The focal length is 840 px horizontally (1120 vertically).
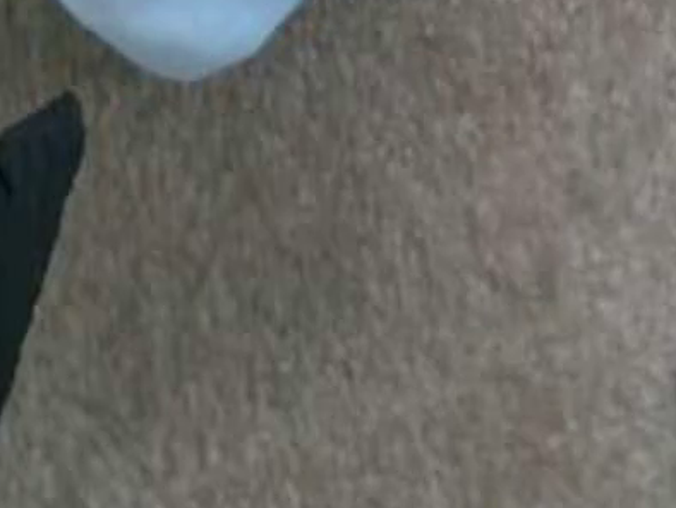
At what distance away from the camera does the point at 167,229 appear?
6.25 inches

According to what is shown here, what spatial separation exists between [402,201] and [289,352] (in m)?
0.035

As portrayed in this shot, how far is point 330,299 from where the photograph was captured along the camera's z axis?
17.3cm

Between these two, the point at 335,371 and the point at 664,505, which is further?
the point at 664,505

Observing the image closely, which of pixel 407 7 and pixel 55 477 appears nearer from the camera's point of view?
pixel 55 477

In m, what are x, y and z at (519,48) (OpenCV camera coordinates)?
(0.043, -0.037, 0.197)

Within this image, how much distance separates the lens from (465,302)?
189 millimetres

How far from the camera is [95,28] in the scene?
13.7cm

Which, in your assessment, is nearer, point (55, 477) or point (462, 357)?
point (55, 477)

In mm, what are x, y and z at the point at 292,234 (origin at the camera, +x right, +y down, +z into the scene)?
(-9, -4, 170)

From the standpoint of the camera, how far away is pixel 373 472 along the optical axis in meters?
0.178

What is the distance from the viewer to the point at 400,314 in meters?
0.181

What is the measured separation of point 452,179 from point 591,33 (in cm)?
5.2

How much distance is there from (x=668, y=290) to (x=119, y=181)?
14.2 centimetres

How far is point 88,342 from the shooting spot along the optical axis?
0.499ft

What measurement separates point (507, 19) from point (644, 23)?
4.6 cm

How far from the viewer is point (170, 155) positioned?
0.522ft

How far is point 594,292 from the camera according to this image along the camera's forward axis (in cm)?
20.6

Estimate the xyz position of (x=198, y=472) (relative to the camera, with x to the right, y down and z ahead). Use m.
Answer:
(-0.026, 0.030, 0.161)

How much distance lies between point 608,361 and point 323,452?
7.8cm

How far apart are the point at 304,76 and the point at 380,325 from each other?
4.2 cm
